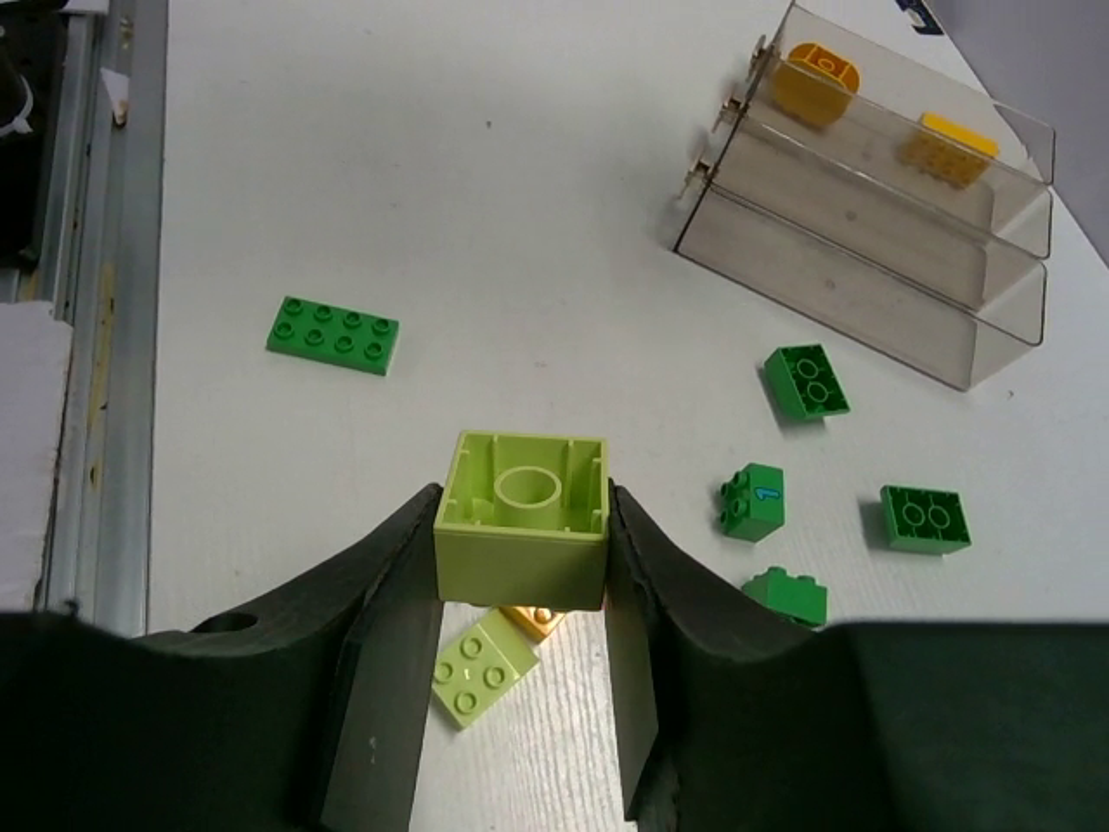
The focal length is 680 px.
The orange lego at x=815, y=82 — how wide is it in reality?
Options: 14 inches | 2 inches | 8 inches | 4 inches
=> 2 inches
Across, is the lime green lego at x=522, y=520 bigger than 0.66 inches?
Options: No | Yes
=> Yes
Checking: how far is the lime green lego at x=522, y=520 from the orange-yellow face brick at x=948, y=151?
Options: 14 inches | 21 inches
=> 21 inches
